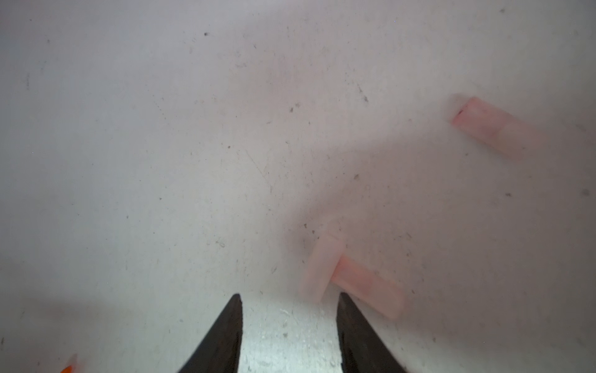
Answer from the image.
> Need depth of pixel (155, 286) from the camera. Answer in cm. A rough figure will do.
About 17 centimetres.
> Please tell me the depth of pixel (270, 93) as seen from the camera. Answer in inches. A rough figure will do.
About 6 inches.
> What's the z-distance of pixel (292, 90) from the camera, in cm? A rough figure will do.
About 16 centimetres.
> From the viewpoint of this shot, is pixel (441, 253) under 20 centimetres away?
Yes.
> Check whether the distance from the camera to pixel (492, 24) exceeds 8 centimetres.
Yes.
